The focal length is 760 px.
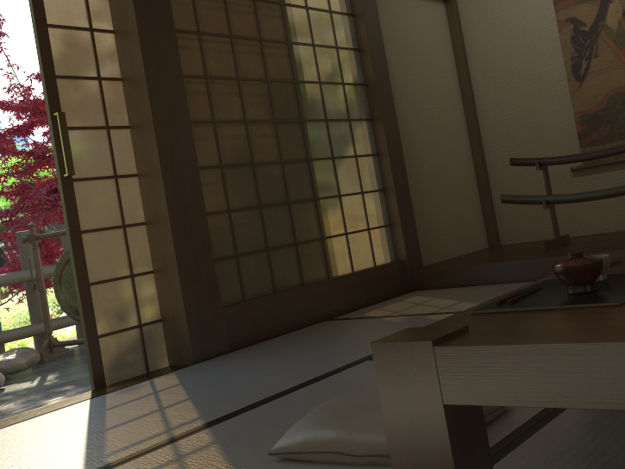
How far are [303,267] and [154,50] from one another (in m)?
1.58

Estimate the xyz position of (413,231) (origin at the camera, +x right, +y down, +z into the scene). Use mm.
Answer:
(708, -23, 5427)

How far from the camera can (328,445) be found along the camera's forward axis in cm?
188

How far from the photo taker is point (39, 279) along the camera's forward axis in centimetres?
571

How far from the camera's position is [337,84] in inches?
201

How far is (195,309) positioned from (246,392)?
1018 millimetres

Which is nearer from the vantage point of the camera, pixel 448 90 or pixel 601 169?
pixel 601 169

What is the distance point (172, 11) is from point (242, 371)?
1.98 metres

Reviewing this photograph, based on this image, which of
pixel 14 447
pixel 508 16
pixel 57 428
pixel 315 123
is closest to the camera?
pixel 14 447

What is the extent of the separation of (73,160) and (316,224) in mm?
1679

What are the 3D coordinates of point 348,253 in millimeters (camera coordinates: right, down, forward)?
(232, 119, 4973)

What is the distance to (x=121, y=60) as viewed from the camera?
3820 mm

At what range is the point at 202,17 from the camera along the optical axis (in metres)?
4.20

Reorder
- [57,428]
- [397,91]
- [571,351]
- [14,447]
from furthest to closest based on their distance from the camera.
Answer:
[397,91]
[57,428]
[14,447]
[571,351]

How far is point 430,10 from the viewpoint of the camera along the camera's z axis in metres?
6.19

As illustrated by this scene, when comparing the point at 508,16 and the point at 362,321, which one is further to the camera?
the point at 508,16

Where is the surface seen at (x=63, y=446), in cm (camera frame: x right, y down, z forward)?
(-81, 69, 248)

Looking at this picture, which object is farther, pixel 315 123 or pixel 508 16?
pixel 508 16

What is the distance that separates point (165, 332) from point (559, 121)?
368 cm

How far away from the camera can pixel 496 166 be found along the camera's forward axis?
6.37 metres

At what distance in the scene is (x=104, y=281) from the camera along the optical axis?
3632mm

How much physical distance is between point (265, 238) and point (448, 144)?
2335mm

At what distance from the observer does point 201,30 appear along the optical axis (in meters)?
4.18
